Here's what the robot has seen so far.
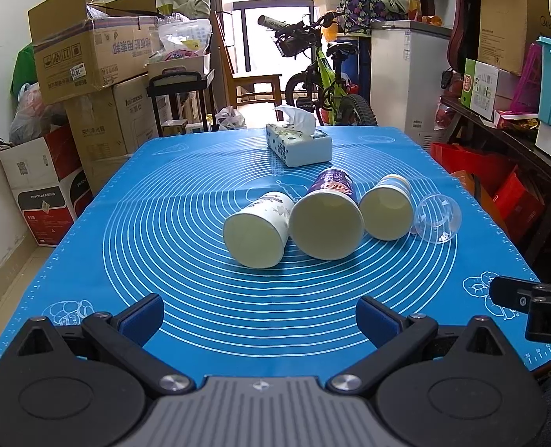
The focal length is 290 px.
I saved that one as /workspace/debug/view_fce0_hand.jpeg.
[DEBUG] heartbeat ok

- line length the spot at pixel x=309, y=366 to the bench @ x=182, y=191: 35.4cm.
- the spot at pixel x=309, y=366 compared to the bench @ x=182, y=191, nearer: The spot at pixel x=309, y=366.
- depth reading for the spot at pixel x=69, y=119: 79.9cm.
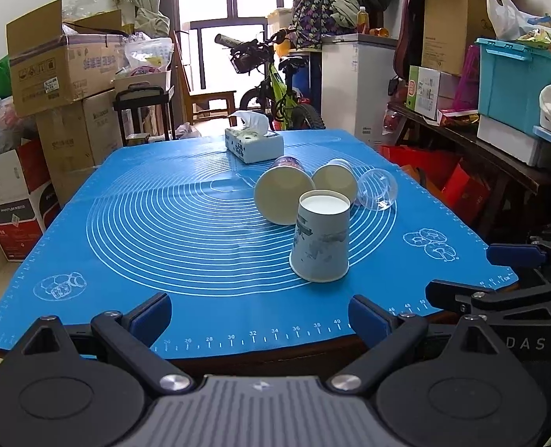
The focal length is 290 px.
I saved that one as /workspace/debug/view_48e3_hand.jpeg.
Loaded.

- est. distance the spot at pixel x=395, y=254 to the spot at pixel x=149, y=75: 95.3cm.
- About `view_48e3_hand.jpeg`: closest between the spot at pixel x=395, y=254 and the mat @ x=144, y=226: The spot at pixel x=395, y=254.
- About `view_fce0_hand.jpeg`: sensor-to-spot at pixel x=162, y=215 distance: 41.3cm.
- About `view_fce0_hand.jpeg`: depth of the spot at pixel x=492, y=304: 24.7cm.
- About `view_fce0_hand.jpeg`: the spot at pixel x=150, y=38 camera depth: 87.7cm.
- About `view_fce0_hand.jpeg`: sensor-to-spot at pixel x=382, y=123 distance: 175.3cm.
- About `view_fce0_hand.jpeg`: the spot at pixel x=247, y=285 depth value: 29.9cm.
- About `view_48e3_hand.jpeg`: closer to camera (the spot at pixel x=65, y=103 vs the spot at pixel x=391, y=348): The spot at pixel x=391, y=348.
